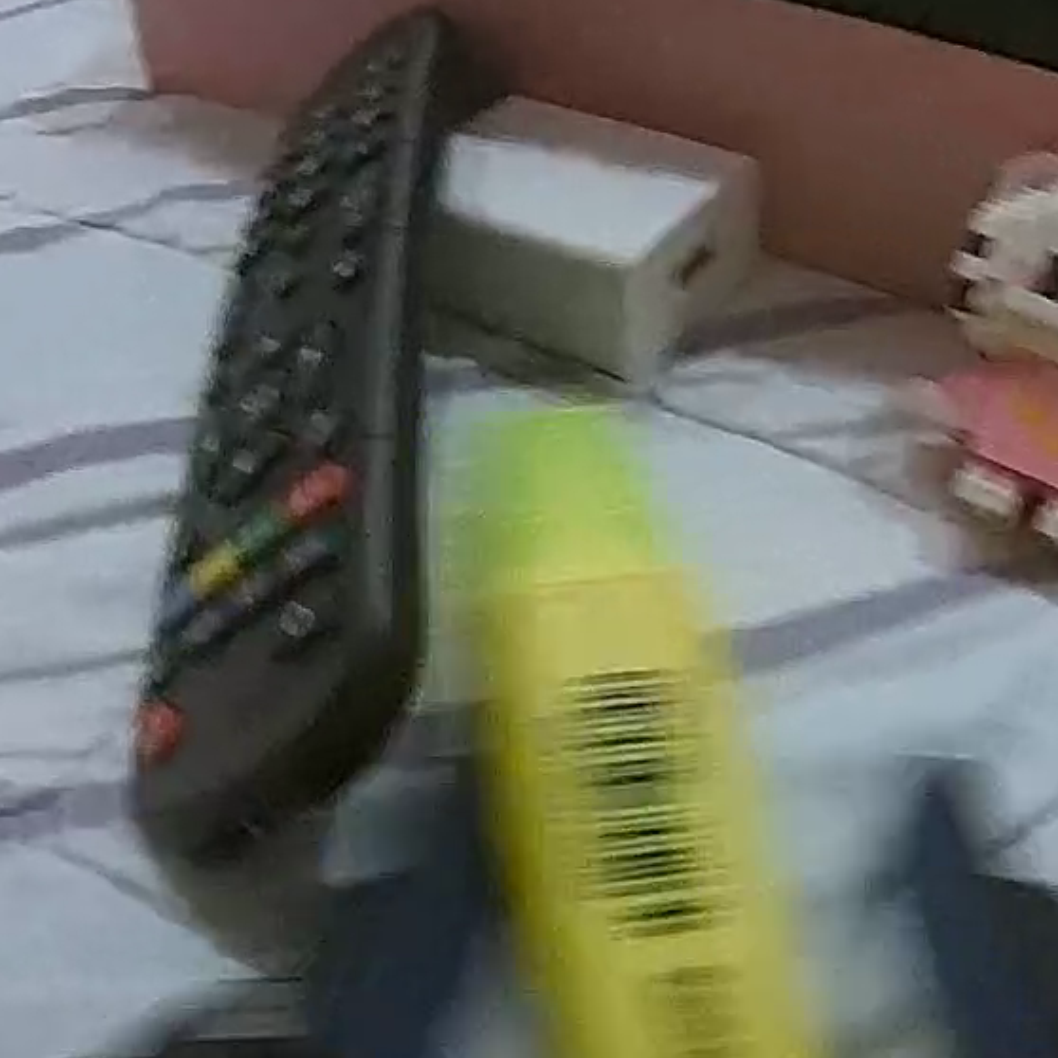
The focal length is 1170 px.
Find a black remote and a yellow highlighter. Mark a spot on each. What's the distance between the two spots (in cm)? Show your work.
Black remote: pixel (298, 433), depth ≈ 12.3 cm
Yellow highlighter: pixel (639, 774), depth ≈ 10.2 cm
Difference in the image plane ≈ 5.0 cm
Depth difference = 12.3 - 10.2 = 2.1 cm
Total distance = sqrt(difference in the image plane^2 + depth difference^2) = sqrt(5.0^2 + 2.1^2) = 5.4 cm
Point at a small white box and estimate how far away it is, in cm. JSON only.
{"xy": [592, 234], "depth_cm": 16.1}
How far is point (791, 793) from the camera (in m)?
0.121
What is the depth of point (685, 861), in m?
0.099
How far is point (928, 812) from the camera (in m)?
0.110
